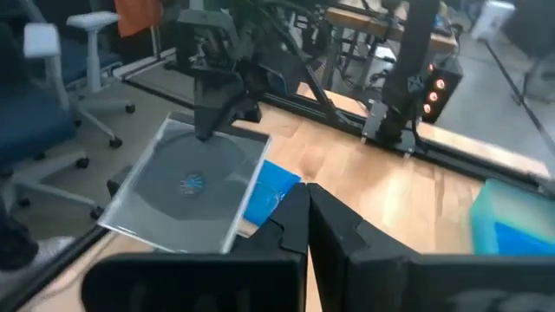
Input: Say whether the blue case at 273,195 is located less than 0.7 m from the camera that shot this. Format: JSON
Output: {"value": true}
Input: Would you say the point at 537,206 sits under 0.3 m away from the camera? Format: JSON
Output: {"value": false}
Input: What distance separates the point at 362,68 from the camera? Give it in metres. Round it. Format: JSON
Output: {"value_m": 3.0}
